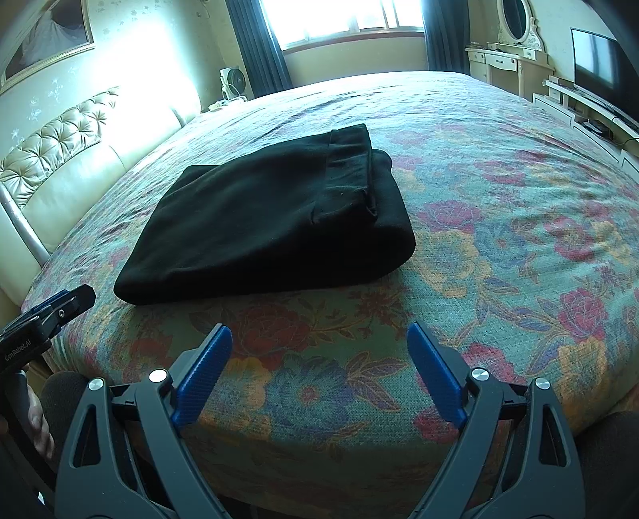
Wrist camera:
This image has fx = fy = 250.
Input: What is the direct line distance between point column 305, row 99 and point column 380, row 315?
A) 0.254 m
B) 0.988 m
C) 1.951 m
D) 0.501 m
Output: B)
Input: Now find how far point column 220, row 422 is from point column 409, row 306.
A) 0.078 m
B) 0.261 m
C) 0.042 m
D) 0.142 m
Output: D)
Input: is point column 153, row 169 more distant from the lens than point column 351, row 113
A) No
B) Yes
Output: B)
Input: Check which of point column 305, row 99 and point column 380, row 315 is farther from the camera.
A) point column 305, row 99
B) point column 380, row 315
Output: A)
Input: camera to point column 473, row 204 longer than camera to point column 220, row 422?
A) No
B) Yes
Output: B)
